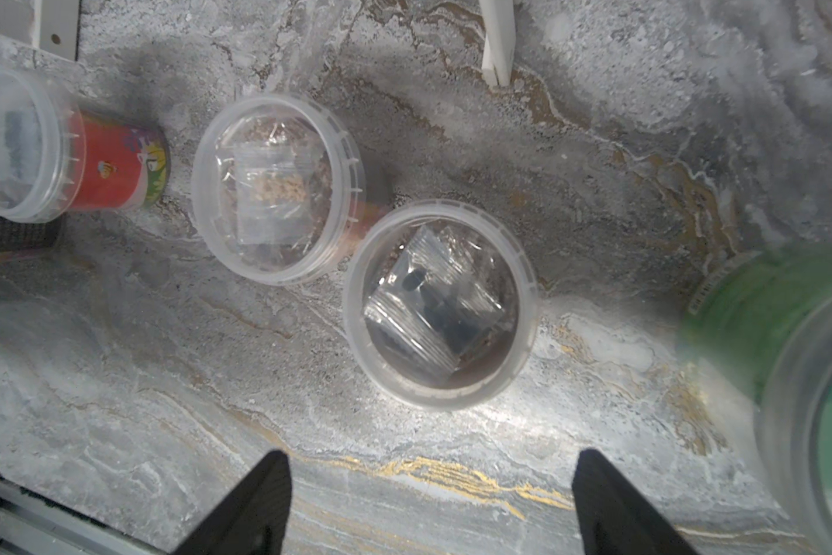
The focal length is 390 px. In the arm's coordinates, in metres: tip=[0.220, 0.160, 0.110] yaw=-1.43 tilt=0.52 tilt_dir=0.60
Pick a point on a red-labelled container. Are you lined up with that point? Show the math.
Red-labelled container: pixel (46, 157)
Where the gripper would land: (489, 359)
Gap right in the picture: about -0.196 m
Gap up in the picture: about 0.088 m
Picture right, in the arm's axes = (cos(yaw), sin(yaw)) = (cos(-1.43), sin(-1.43)) = (0.140, -0.990)
Picture up, in the arm's axes = (-sin(yaw), cos(yaw)) = (0.990, 0.140)
Move = gap right * picture right + gap up * picture up = -0.196 * (0.140, -0.990) + 0.088 * (0.990, 0.140) = (0.060, 0.206) m
Goal = tip + move = (0.220, 0.160) + (0.060, 0.206) = (0.280, 0.366) m
Length of the move = sqrt(0.060^2 + 0.206^2) = 0.215 m
Lined up (within 0.02 m)? 0.215 >= 0.02, so no
